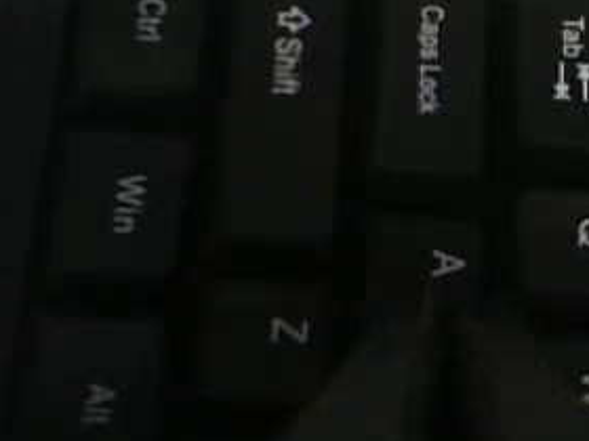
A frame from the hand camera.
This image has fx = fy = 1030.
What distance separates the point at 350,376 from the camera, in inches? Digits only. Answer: 3.7
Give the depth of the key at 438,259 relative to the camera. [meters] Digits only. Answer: 0.129
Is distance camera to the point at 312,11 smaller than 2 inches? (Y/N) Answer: N
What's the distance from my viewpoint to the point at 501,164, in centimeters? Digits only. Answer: 13.3
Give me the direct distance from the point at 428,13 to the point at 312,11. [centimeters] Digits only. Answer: 1.6
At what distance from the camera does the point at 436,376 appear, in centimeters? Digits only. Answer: 9.7
